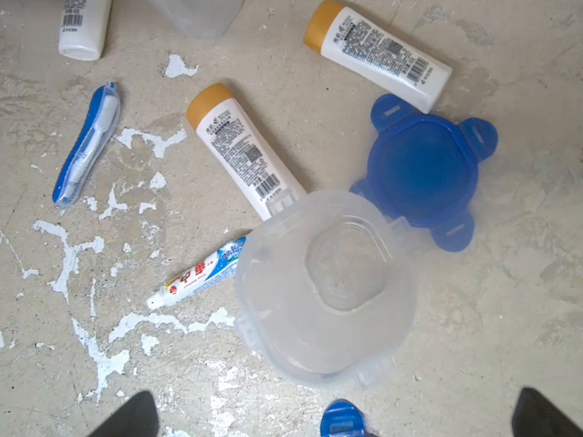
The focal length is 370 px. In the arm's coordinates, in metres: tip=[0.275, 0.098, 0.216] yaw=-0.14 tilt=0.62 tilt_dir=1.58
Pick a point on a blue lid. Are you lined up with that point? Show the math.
Blue lid: at (425, 157)
Where the gripper would land if lowered vertically: (360, 309)
Offset right in the image ≈ 0.053 m
Offset up in the image ≈ 0.112 m
Image right, in the arm's axes = (cos(yaw), sin(yaw)) = (cos(-0.14), sin(-0.14)) = (0.990, -0.140)
Image up, in the arm's axes = (-sin(yaw), cos(yaw)) = (0.140, 0.990)
Move = offset right × image right + offset up × image up = 0.053 × (0.990, -0.140) + 0.112 × (0.140, 0.990) = (0.068, 0.103) m
Target = tip + move = (0.275, 0.098) + (0.068, 0.103) = (0.343, 0.201) m
Distance to move = √(0.068² + 0.103²) = 0.123 m
Lined up (within 0.02 m)? 0.123 ≥ 0.02, so no
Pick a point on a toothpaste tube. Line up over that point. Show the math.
Toothpaste tube: at (218, 268)
Where the gripper would land if lowered vertically: (360, 309)
Offset right in the image ≈ -0.112 m
Offset up in the image ≈ 0.030 m
Image right, in the arm's axes = (cos(yaw), sin(yaw)) = (cos(-0.14), sin(-0.14)) = (0.990, -0.140)
Image up, in the arm's axes = (-sin(yaw), cos(yaw)) = (0.140, 0.990)
Move = offset right × image right + offset up × image up = -0.112 × (0.990, -0.140) + 0.030 × (0.140, 0.990) = (-0.107, 0.045) m
Target = tip + move = (0.275, 0.098) + (-0.107, 0.045) = (0.168, 0.143) m
Distance to move = √((-0.107)² + 0.045²) = 0.116 m
Lined up to begin with (within 0.02 m)? 0.116 ≥ 0.02, so no
